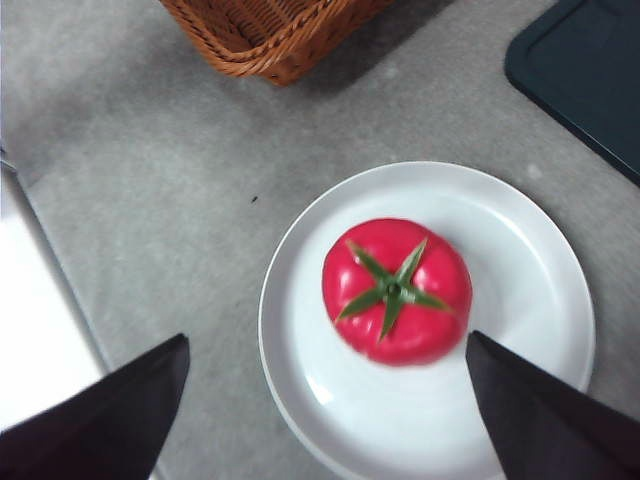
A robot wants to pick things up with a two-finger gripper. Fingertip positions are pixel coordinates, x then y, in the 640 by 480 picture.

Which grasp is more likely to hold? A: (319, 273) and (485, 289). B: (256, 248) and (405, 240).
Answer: A

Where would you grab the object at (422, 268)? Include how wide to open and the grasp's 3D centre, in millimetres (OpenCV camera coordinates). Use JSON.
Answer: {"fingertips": [[327, 339], [469, 248]], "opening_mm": 90, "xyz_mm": [37, 30, 241]}

